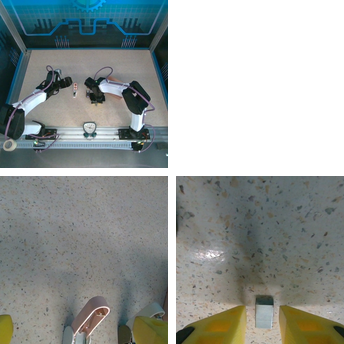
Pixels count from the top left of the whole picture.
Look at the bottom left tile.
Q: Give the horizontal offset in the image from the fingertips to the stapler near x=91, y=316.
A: Right 22 mm.
